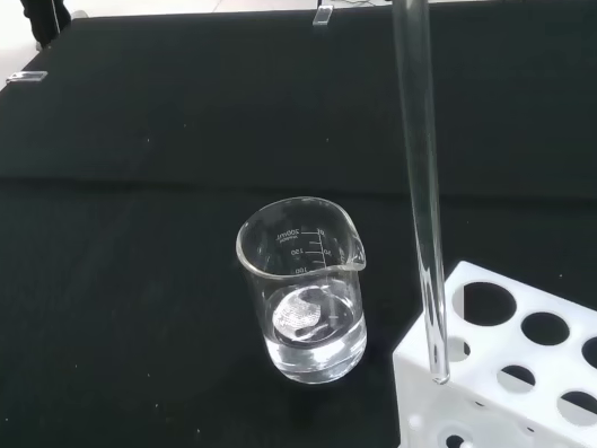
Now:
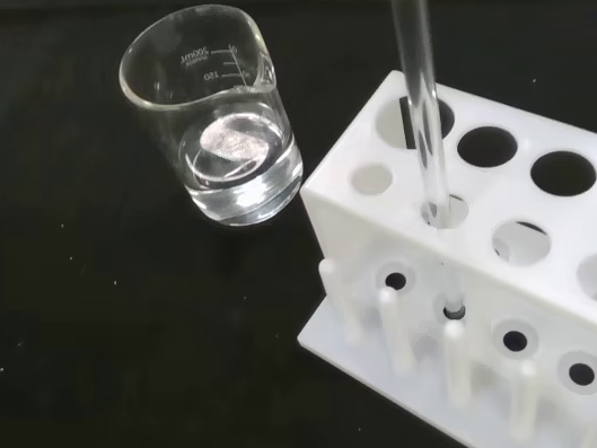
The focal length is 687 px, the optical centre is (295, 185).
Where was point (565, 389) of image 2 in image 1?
out of view
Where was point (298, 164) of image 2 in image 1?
[364, 335]
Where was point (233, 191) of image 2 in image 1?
[310, 351]
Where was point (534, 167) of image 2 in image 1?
[583, 346]
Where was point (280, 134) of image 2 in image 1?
[350, 306]
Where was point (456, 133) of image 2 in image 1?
[519, 316]
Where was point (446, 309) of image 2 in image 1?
out of view
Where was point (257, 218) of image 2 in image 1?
[329, 377]
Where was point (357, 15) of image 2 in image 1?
[404, 207]
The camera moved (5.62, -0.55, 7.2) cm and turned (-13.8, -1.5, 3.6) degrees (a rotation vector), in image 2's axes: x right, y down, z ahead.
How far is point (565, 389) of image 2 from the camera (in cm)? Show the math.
Match in image 1: out of view, so can't triangulate
Depth by eye ≈ 28.5 cm
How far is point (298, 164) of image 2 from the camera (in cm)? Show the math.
Match in image 1: (364, 335)
Lens distortion: small
Without the rotation = (364, 335) rotated by (13.8, 1.5, -3.6) degrees = (385, 162)
Disparity in x = 385 - 298 = 87 px
Pixels from centre = 385 - 295 = 90 px
Depth = (focal length * move right - pixels from centre * move ahead) / disparity = (687 * 5.62 - 90 * 7.2) / 87 = (3860.94 - 648) / 87 = 3212.94 / 87 = 36.9 cm
